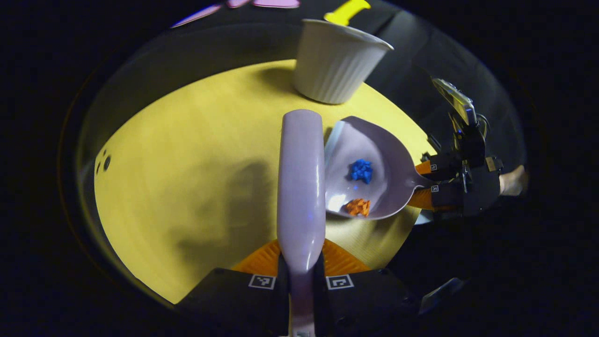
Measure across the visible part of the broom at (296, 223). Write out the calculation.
Actual size ≈ 3.7 cm
Edge pixels: (277, 223), (325, 223)
Size in the image = 325 − 277 = 48 px
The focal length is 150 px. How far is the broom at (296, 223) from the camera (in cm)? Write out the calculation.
Distance from the camera = focal length × actual size / size in the image = 150 × 3.7 / 48 = 11.6 cm
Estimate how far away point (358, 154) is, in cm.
27.1
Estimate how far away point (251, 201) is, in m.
0.207
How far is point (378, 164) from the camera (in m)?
0.269
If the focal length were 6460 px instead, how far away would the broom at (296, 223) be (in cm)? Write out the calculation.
Distance from the camera = focal length × actual size / size in the image = 6460 × 3.7 / 48 = 498.0 cm
